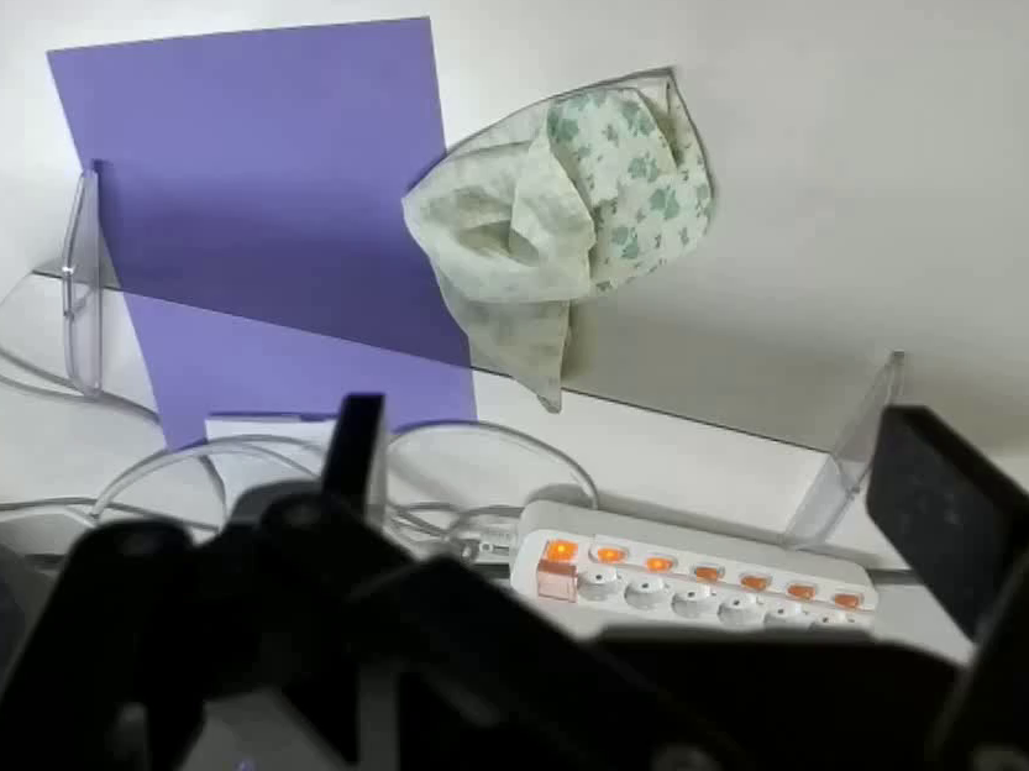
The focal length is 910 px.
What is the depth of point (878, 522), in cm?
15.6
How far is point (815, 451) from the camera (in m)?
0.745
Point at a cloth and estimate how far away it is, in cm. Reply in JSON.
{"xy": [561, 204], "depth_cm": 59.4}
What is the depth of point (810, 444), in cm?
74.2
